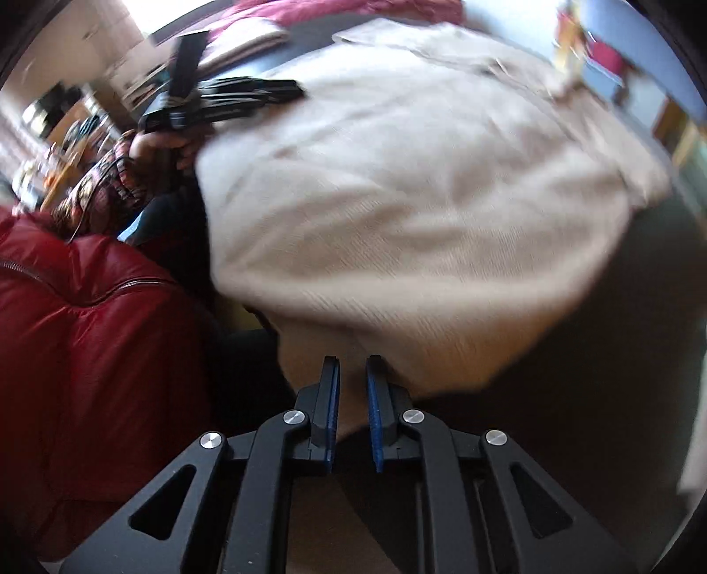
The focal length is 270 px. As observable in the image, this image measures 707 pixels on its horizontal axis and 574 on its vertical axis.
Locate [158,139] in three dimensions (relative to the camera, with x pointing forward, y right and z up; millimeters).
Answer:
(202, -200, 165)

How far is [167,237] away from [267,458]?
0.363m

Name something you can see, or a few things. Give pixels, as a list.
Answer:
- red jacket (89, 331)

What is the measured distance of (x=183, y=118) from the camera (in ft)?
0.620

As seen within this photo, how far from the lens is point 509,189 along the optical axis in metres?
0.156

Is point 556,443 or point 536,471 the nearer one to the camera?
point 536,471

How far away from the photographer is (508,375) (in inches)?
5.56

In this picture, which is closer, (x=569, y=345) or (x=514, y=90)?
(x=569, y=345)

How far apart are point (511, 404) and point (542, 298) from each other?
0.220 feet

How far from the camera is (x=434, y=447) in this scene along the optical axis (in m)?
0.063

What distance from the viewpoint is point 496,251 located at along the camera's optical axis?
0.461 ft

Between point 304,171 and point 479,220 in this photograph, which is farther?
point 304,171

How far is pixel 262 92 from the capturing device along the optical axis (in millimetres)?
224

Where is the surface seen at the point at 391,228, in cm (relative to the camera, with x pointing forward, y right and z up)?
(15.6, 2.6, 4.0)

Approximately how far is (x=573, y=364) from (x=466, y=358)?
0.096 m

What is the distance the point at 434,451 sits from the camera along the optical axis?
2.44 inches

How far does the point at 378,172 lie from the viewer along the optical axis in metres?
0.176

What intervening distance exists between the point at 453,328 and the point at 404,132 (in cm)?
16.2
